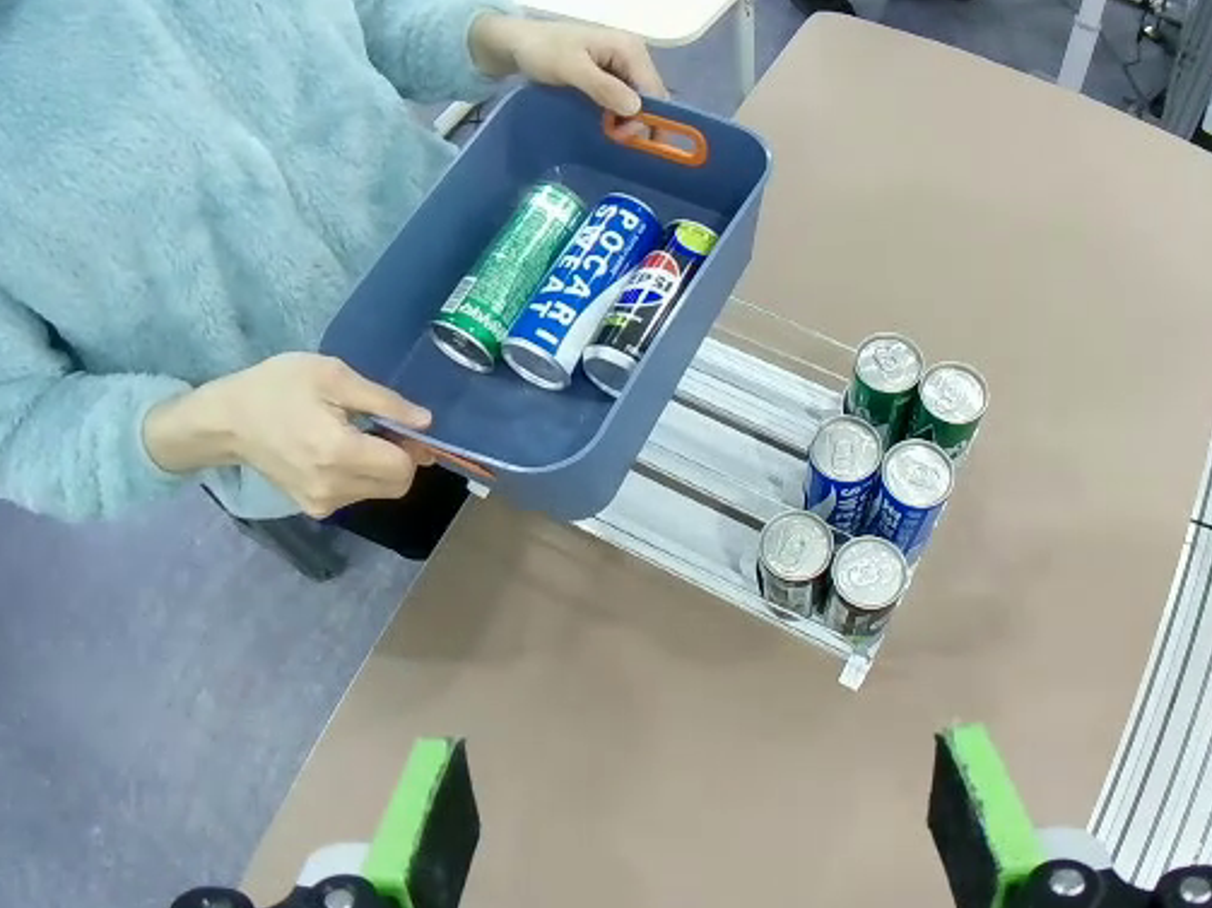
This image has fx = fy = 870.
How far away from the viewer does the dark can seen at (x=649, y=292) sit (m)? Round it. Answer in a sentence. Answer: The camera is 0.56m from the dark can seen at (x=649, y=292).
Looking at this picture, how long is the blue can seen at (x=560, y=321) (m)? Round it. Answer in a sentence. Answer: It's about 0.15m long.
